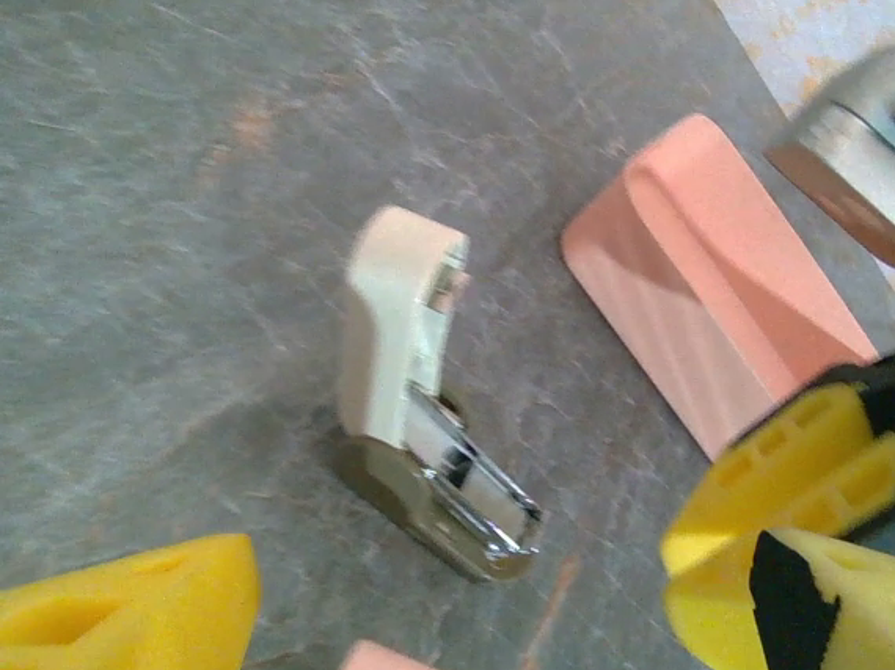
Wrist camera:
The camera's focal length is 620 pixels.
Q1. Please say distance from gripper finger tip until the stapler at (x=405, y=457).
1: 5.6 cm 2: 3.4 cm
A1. 1

